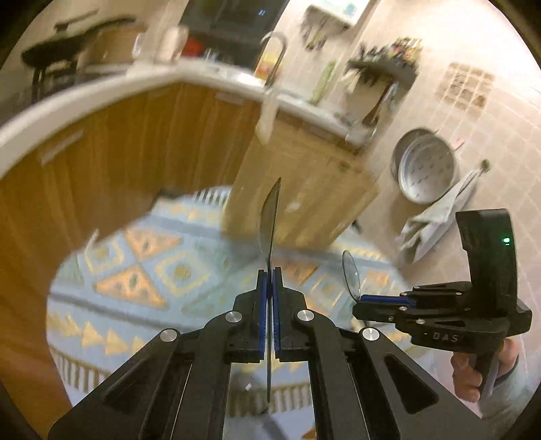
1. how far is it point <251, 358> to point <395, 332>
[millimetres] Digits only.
347
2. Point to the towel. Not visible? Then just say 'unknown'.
<436, 220>
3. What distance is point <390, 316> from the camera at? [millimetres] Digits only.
144
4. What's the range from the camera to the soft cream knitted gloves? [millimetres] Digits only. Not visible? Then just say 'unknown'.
unknown
